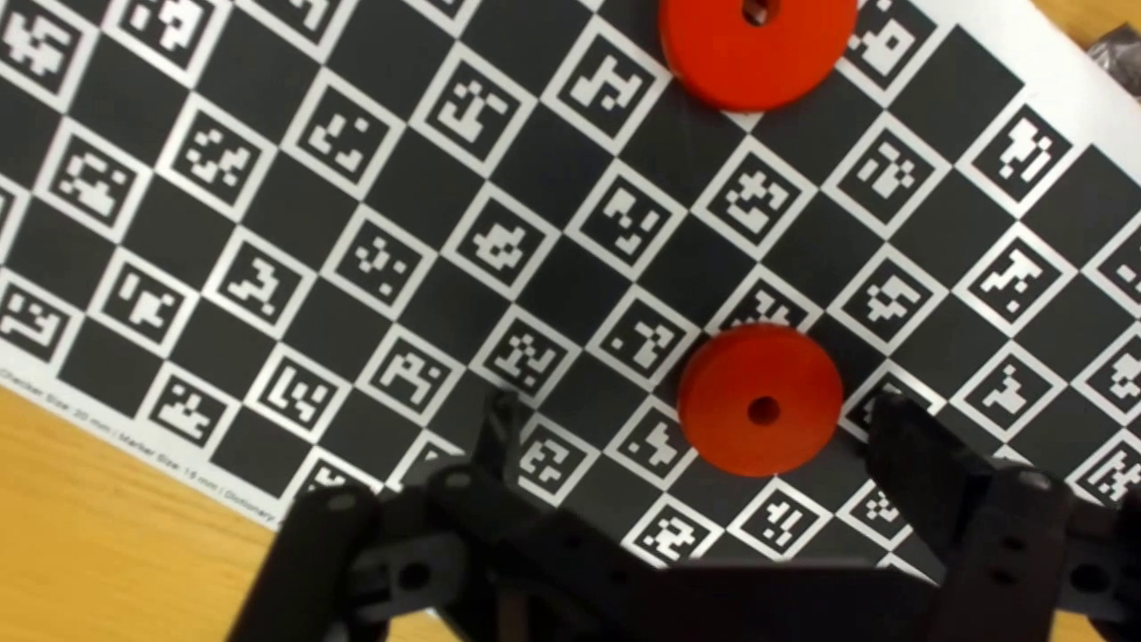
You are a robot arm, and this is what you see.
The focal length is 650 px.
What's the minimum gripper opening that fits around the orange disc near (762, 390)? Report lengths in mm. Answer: 37
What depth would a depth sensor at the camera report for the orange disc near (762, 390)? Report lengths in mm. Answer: 146
